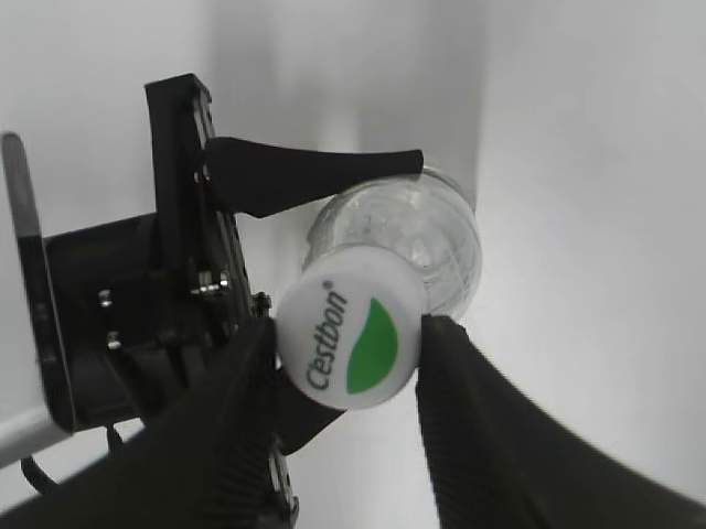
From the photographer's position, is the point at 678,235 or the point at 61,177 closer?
the point at 678,235

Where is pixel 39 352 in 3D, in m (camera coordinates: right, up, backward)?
(-0.066, -0.023, -0.114)

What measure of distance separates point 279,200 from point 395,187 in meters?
0.040

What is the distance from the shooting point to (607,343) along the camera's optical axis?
27.2cm

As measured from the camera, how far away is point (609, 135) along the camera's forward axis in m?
0.252

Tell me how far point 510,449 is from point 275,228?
0.238 meters

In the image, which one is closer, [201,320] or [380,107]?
[201,320]

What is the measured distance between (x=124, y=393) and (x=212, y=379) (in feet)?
0.304

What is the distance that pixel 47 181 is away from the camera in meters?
0.321

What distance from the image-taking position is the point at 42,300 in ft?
0.411

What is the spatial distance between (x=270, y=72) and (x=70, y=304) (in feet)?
0.542

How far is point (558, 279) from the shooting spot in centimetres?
27.1

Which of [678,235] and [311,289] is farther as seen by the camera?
[678,235]

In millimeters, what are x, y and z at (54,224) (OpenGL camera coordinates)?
(-179, 12, -325)

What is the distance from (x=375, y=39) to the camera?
0.266 metres

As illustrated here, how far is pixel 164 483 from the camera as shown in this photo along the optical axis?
6.4cm

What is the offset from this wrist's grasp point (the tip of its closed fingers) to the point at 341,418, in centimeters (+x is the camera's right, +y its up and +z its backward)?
(-0.7, -7.5, -19.2)

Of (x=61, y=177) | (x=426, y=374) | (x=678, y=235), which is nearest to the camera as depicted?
(x=426, y=374)

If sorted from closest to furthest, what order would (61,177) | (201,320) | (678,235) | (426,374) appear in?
(426,374), (201,320), (678,235), (61,177)

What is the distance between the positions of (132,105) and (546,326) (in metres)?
0.251

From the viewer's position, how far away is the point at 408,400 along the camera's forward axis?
302 millimetres

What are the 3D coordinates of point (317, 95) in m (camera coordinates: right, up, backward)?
(-0.020, 0.077, -0.278)

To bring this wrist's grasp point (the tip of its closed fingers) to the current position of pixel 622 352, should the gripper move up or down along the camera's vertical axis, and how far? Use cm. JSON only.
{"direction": "down", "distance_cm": 2.8}

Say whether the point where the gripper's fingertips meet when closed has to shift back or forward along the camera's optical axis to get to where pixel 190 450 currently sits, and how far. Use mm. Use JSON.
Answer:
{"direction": "back", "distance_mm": 50}

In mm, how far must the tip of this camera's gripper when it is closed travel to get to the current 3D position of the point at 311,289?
19

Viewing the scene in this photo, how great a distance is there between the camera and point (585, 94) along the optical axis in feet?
0.823

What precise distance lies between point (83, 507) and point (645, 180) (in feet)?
0.856
